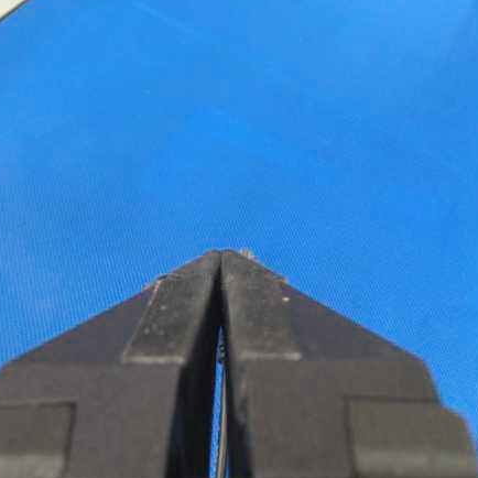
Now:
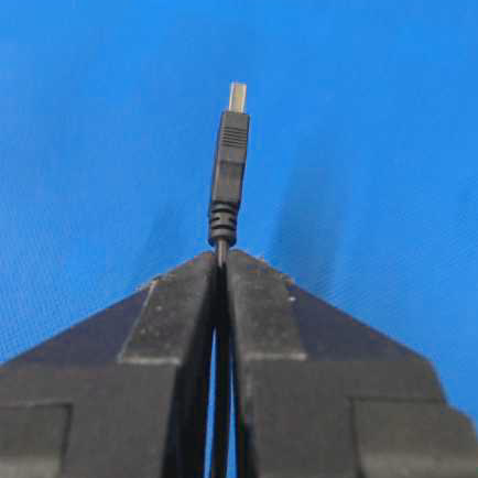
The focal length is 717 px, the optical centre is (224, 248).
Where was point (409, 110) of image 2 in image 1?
[401, 251]
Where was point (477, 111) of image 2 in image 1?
[453, 263]
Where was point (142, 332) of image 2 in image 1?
on the gripper
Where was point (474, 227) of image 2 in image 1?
[438, 348]
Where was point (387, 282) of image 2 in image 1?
hidden
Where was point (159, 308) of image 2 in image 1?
on the gripper
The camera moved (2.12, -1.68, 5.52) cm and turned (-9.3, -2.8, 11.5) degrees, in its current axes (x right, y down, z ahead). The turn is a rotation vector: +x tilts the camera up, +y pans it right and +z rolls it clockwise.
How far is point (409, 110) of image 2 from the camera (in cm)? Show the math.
Match in image 1: (401, 251)
Lens distortion: small
With the camera's turn undone = (401, 251) rotated by (9.3, 2.8, -11.5) degrees = (427, 93)
Shift in x = 427 - 409 = 18 px
Pixels from centre = 427 - 224 = 203 px
Depth = (focal length × move right - pixels from centre × move ahead) / shift = (717 × 2.12 - 203 × 5.52) / 18 = (1520.04 - 1120.56) / 18 = 399.48 / 18 = 22.2 cm
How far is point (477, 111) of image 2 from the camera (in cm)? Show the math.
Match in image 1: (453, 263)
Lens distortion: small
With the camera's turn undone = (453, 263) rotated by (9.3, 2.8, -11.5) degrees = (482, 95)
Shift in y = 95 - 111 = -16 px
Pixels from centre = 95 - 248 = -153 px
Depth = (focal length × move down - pixels from centre × move ahead) / shift = (717 × (-1.68) - (-153) × 5.52) / (-16) = (-1204.56 - (-844.56)) / (-16) = -360 / (-16) = 22.5 cm
